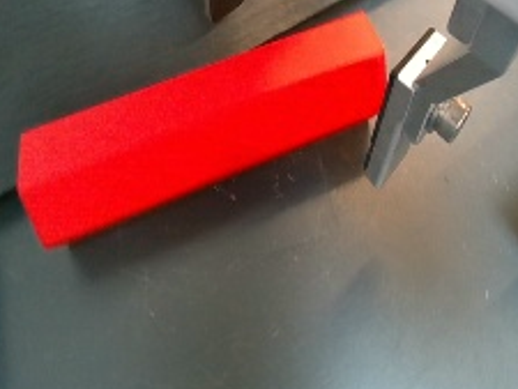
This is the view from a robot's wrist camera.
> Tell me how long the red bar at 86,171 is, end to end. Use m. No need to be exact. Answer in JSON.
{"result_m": 0.15}
